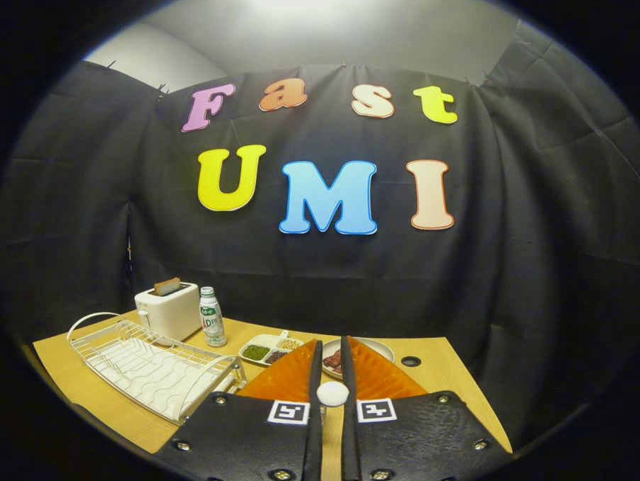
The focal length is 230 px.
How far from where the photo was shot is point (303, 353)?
11.7 cm

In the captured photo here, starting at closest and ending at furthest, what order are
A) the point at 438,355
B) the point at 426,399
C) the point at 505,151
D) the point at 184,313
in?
1. the point at 426,399
2. the point at 438,355
3. the point at 184,313
4. the point at 505,151

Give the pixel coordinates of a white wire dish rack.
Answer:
(151, 366)

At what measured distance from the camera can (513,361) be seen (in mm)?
459

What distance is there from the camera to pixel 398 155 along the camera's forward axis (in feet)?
2.396

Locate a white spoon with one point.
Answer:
(332, 394)

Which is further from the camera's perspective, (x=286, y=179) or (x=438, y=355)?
(x=286, y=179)

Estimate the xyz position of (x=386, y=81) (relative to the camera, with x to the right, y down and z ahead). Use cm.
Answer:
(26.2, -77.4, 72.4)

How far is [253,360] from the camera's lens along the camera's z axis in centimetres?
46.4

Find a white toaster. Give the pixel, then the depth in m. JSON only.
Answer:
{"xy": [167, 312], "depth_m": 0.465}

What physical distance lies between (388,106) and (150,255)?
3.998ft

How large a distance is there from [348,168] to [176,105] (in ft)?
3.338

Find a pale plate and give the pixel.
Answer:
(380, 348)

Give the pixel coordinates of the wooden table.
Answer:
[88,389]

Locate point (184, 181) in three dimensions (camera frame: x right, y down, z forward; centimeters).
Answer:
(-56.1, -28.1, 81.4)

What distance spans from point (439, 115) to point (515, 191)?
0.450 meters

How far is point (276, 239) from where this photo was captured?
78.1cm

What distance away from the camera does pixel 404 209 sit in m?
0.730

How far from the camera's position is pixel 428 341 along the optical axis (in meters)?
0.568

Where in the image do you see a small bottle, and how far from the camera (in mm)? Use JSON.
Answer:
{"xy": [212, 317], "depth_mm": 511}

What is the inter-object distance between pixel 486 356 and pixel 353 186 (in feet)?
2.854

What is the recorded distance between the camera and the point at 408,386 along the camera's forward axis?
0.074m

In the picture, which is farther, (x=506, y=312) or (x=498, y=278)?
(x=498, y=278)
